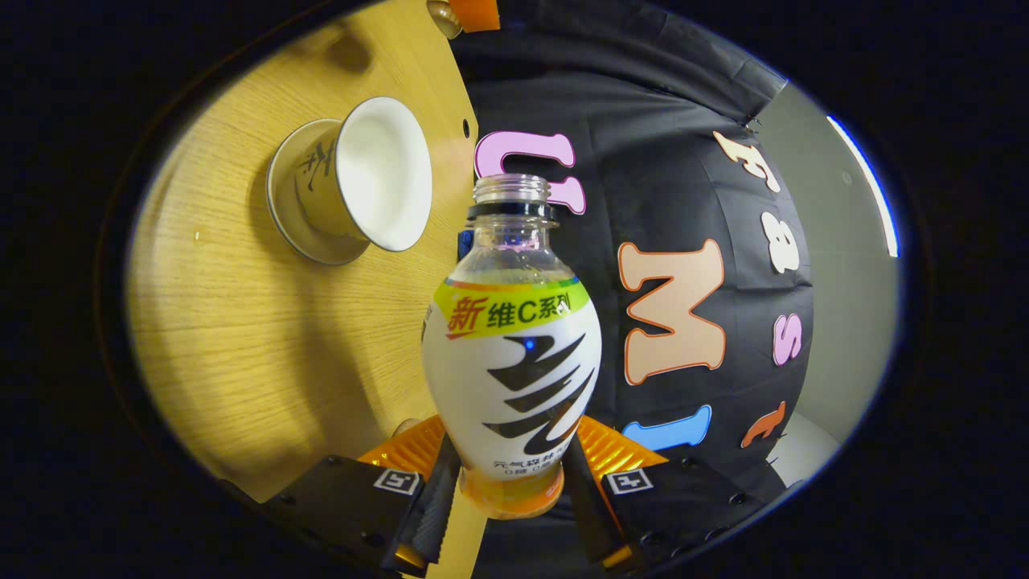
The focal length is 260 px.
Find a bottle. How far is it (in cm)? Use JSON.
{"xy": [512, 326], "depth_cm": 6.3}
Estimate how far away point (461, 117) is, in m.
0.48
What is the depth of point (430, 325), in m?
0.07
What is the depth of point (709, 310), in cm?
57.0
